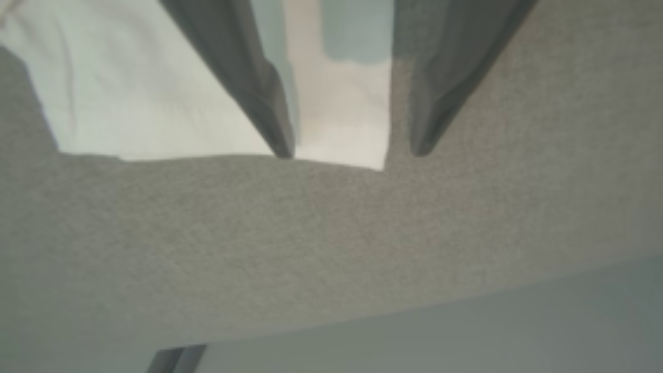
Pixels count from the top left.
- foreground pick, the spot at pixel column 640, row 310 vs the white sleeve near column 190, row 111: The white sleeve near column 190, row 111.
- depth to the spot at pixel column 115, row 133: 12.3 cm.
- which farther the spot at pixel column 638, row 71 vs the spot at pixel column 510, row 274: The spot at pixel column 510, row 274.
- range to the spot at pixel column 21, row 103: 12.1 cm.
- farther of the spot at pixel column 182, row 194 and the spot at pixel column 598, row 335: The spot at pixel column 598, row 335.
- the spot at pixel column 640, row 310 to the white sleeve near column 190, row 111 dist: 54.7 cm.
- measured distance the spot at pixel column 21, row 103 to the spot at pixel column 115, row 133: 4.3 cm.
